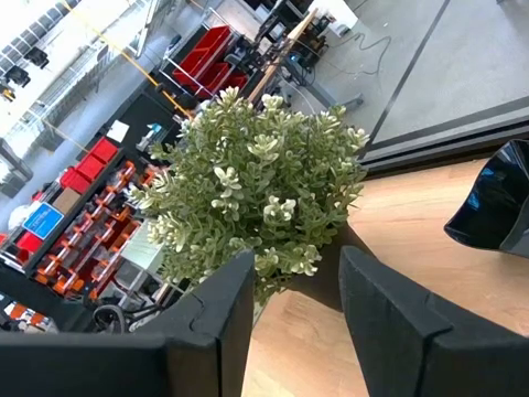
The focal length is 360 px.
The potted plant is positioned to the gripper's left.
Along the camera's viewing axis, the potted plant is 24.7 cm out.
